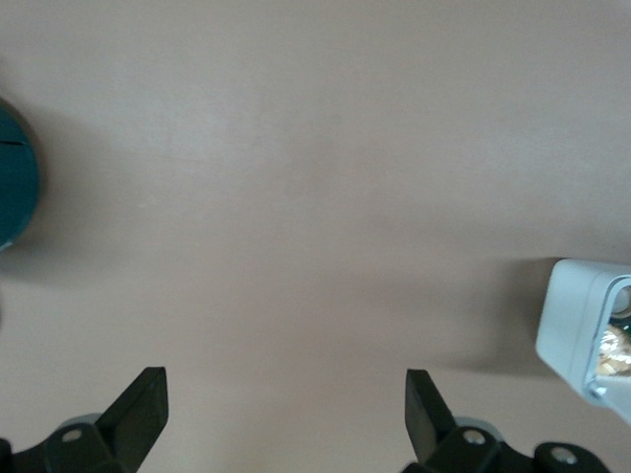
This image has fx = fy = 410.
### In terms of depth, which comes first from the camera: the bin @ (586, 330) or the surface at (477, 381)?
a. the surface at (477, 381) b. the bin @ (586, 330)
b

### Compute the depth of the surface at (328, 274) in camera coordinates.
a. 55.1 cm b. 25.6 cm
a

### quick q: the surface at (148, 463) farther from cam than the surface at (531, 460)?
a. No b. Yes
b

### From where the camera sits, does the surface at (65, 237) lie nearer than the surface at (20, 459)?
a. Yes b. No
b

